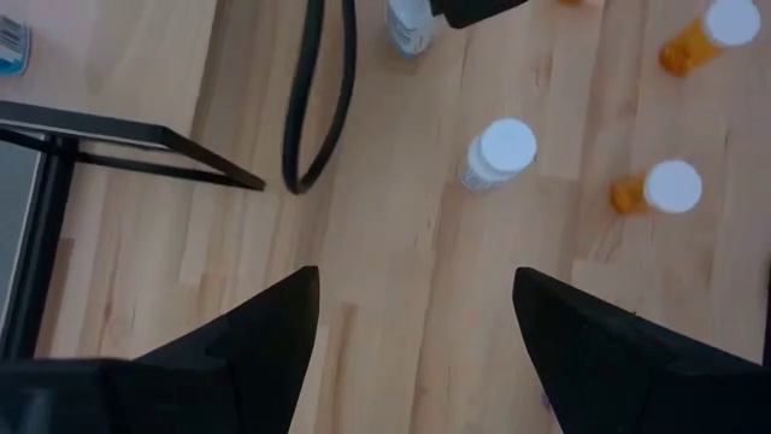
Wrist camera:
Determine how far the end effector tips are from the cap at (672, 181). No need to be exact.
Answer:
Roughly 0.33 metres
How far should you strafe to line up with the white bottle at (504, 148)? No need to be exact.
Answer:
0.08 metres right
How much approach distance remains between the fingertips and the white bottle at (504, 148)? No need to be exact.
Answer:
Roughly 0.21 metres
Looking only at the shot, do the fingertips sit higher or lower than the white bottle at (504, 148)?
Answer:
Lower
